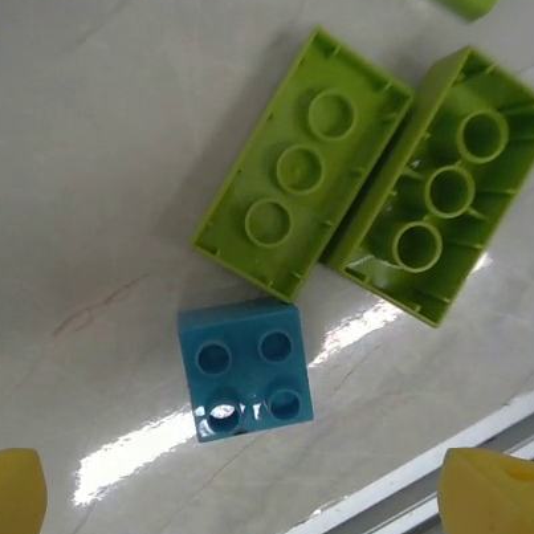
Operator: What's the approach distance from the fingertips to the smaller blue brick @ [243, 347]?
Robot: 4.5 centimetres from the fingertips.
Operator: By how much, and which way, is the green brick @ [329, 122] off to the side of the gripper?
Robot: Maybe 2.3 centimetres right.
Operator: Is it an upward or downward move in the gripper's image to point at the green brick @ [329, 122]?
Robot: That's a move up.
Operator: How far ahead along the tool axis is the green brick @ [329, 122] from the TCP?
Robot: 7.3 centimetres or so.
